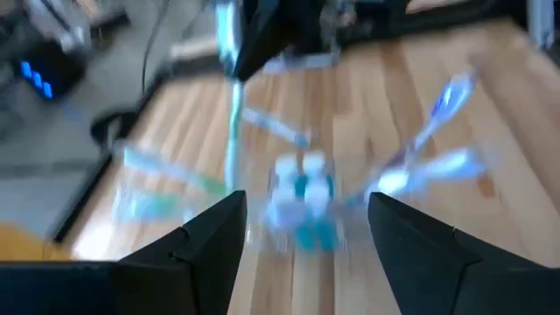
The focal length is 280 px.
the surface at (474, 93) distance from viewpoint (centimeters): 41.5
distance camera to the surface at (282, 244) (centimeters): 33.3
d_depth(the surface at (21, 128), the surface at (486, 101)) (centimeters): 244.0
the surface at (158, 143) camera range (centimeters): 53.5
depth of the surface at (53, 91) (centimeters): 294.7
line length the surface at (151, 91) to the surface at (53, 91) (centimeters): 314.6
